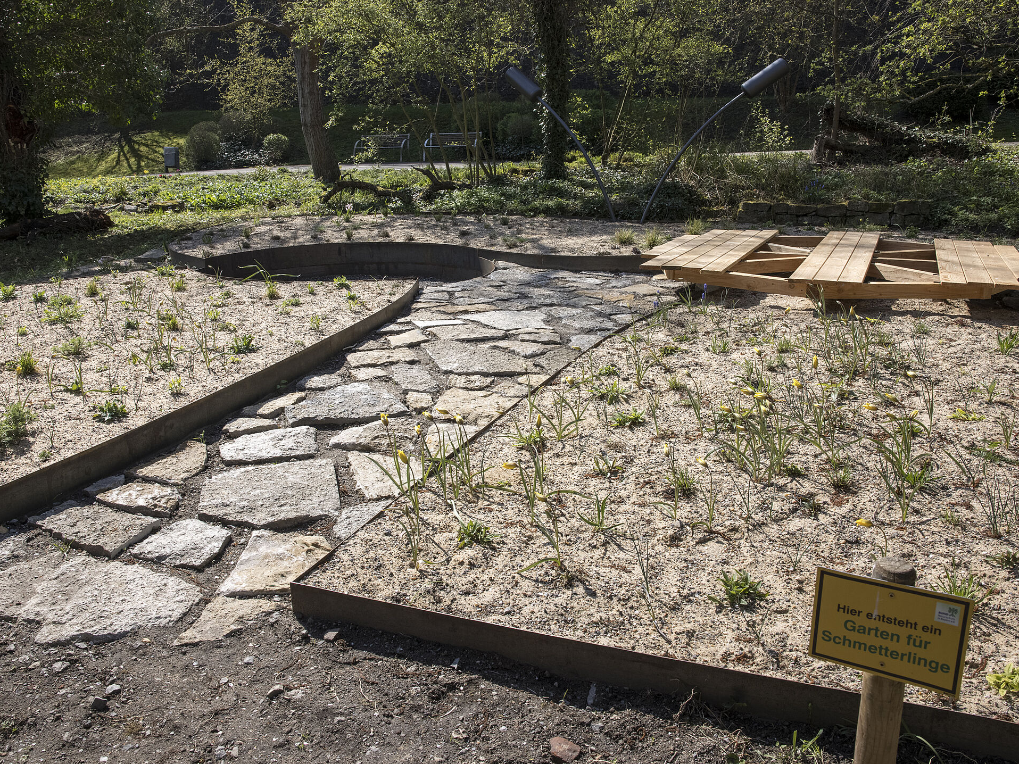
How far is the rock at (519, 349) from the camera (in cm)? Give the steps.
Edge pixels: (494, 343), (545, 353)
True size ≈ 34.6 cm
Size in the image = √((545 - 494)² + (353 - 343)²) = 52 px
Focal length ≈ 750 px
Depth = focal length · true size / size in the image = 750 · 34.6 / 52 = 499.0 cm
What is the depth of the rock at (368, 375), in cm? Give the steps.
Edge pixels: (350, 375), (387, 372)
True size ≈ 23.4 cm
Size in the image = √((387 - 350)² + (375 - 372)²) = 37 px
Depth = focal length · true size / size in the image = 750 · 23.4 / 37 = 474.3 cm
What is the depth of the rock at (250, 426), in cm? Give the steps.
Edge pixels: (223, 433), (274, 420)
True size ≈ 28.7 cm
Size in the image = √((274 - 223)² + (433 - 420)²) = 53 px
Depth = focal length · true size / size in the image = 750 · 28.7 / 53 = 406.1 cm
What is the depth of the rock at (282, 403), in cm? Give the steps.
Edge pixels: (259, 417), (302, 391)
True size ≈ 28.4 cm
Size in the image = √((302 - 259)² + (417 - 391)²) = 50 px
Depth = focal length · true size / size in the image = 750 · 28.4 / 50 = 426.0 cm
